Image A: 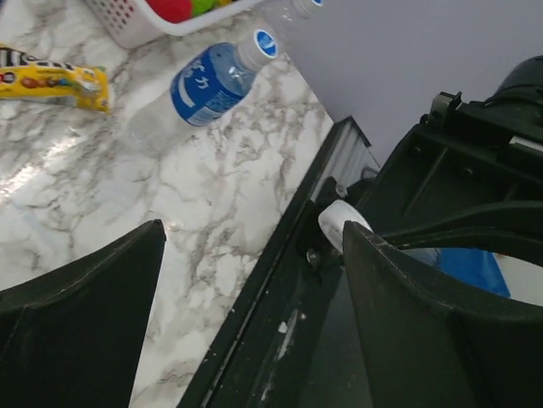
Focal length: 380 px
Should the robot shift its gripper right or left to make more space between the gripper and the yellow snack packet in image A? Right.
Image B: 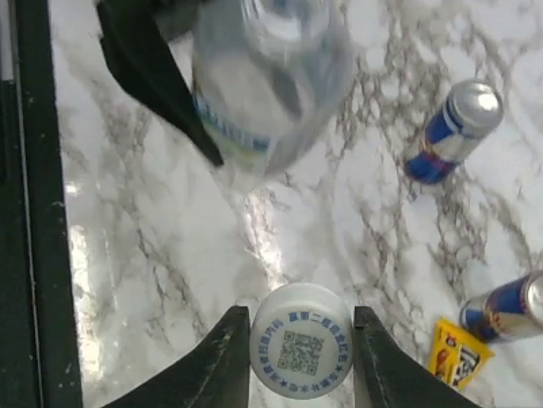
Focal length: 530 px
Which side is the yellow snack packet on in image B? Right.
